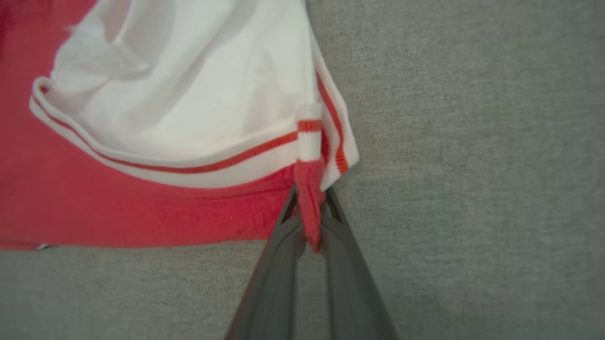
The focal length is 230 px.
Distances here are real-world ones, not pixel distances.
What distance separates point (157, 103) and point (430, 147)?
119mm

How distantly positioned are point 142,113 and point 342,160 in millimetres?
91

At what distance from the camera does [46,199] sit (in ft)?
0.38

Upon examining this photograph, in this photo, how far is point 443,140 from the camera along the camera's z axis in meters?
0.09

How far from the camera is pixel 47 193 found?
4.50 inches

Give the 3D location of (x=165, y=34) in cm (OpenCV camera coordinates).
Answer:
(-6.4, -6.4, 10.6)

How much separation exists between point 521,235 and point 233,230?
0.375 feet

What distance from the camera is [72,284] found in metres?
0.12

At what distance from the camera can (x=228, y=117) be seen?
98 mm

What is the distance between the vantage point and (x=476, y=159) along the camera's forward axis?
0.09m

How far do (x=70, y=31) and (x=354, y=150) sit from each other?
0.514 ft

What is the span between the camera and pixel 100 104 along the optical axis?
4.18 inches

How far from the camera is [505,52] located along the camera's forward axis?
9.2cm

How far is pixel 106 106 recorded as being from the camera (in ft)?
0.35

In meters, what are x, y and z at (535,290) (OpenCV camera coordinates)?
(0.089, 0.046, 0.083)

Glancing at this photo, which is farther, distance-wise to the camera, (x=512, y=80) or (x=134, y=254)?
(x=134, y=254)

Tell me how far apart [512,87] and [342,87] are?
68mm

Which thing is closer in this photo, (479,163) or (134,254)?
(479,163)

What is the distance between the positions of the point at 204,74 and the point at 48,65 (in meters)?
0.09

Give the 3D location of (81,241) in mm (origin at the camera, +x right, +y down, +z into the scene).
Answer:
(-112, 36, 113)
